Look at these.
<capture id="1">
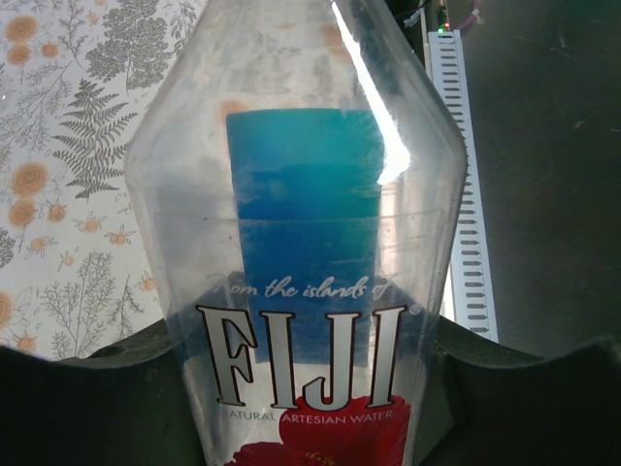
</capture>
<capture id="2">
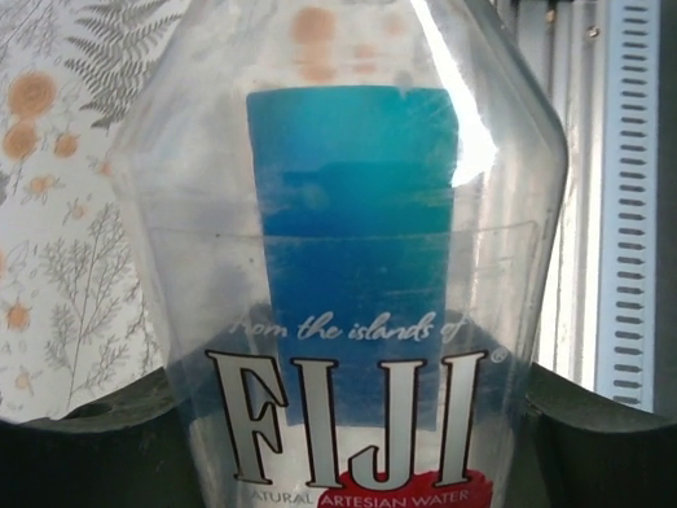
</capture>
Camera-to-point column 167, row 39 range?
Around 42.1 cm.
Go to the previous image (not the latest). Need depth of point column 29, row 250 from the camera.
That's 40.3 cm.
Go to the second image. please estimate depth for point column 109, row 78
Approximately 42.2 cm.
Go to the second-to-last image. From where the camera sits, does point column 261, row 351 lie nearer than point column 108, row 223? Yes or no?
Yes
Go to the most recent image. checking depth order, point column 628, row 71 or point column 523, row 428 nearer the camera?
Point column 523, row 428 is closest.
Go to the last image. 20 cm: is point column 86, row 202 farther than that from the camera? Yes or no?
Yes
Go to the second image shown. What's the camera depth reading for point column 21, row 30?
Maybe 43.7 cm.
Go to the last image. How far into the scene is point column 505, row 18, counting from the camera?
Roughly 40.8 cm.
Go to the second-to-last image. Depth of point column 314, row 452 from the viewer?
The camera is 7.2 cm from point column 314, row 452.
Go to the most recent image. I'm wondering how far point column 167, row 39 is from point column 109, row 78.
About 5.8 cm, straight-line.
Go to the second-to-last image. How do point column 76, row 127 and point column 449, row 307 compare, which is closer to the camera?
It's point column 449, row 307.
